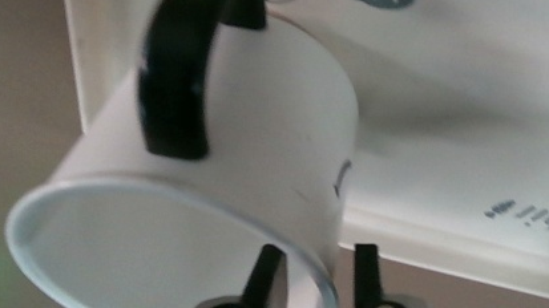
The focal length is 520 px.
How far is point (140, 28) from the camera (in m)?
0.198
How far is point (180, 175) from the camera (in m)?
0.123
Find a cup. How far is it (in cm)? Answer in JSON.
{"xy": [152, 221], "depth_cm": 19.1}
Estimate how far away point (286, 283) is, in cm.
16.1
